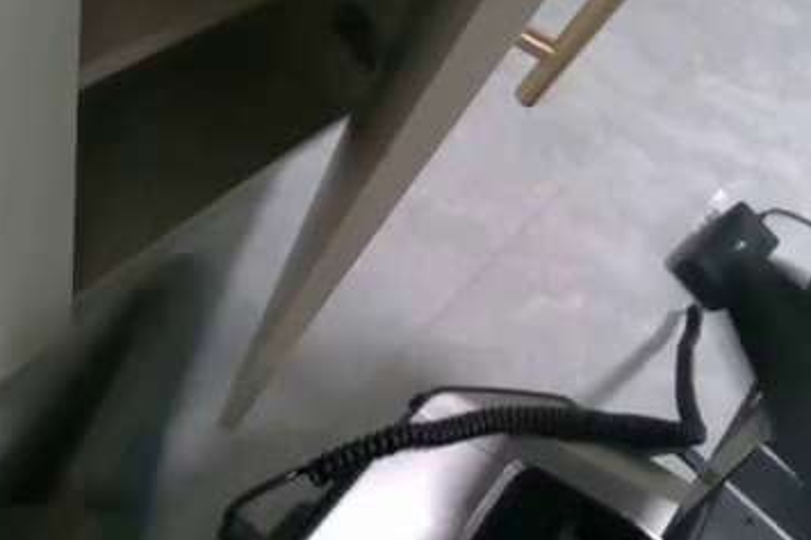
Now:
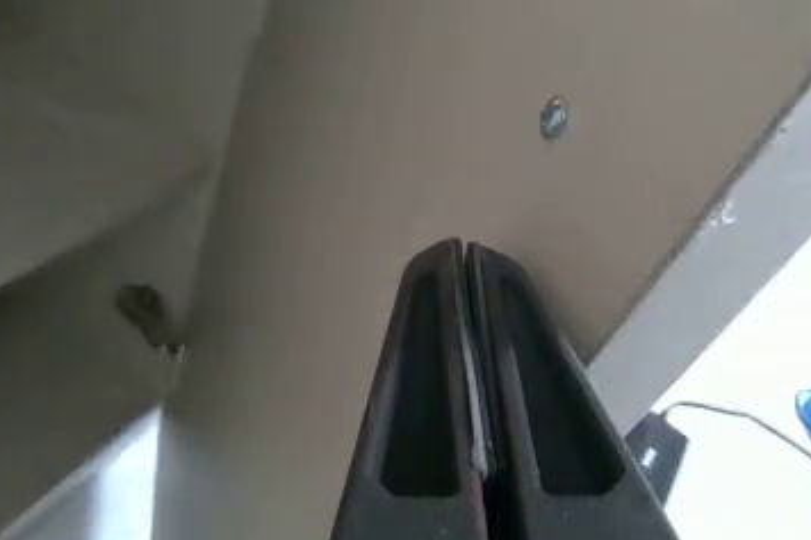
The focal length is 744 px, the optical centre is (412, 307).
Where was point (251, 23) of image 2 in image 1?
out of view
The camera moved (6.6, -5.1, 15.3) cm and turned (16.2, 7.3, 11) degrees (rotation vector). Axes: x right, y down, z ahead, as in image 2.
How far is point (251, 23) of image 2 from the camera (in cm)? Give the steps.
Same point in image 1: out of view, so can't triangulate
Depth by eye: about 44.0 cm
